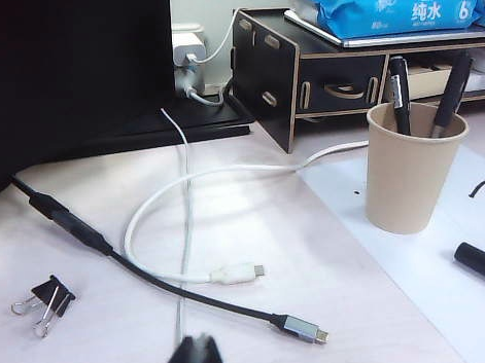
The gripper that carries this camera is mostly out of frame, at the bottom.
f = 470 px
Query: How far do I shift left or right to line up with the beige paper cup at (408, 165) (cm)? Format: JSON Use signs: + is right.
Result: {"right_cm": 12.9}
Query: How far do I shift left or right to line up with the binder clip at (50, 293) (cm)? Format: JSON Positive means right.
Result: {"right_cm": -11.6}
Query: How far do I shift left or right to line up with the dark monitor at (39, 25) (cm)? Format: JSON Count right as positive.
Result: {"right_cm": -14.8}
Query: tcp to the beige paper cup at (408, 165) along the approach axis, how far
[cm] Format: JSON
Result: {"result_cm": 24.8}
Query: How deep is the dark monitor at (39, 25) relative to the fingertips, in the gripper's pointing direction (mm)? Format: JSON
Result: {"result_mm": 290}
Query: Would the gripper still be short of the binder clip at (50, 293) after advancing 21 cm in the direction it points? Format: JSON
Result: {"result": false}
